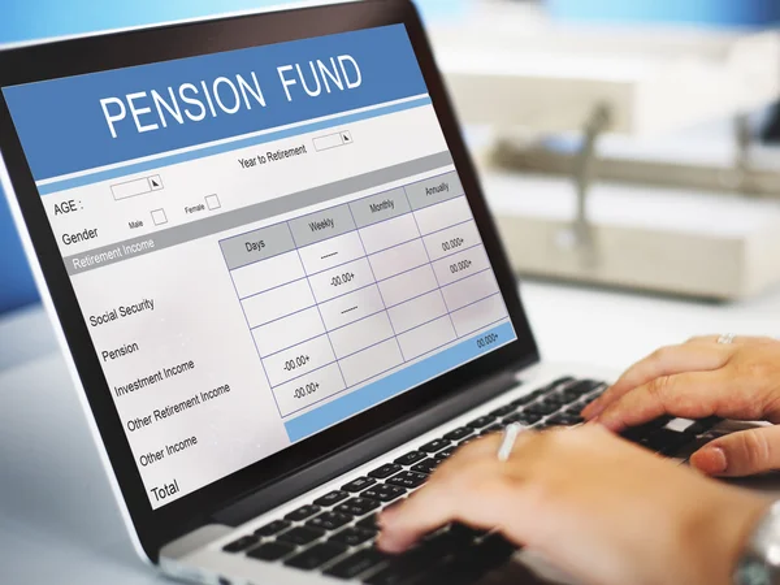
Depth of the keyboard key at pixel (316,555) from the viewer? 67.7 centimetres.
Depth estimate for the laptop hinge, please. 77.2 centimetres.
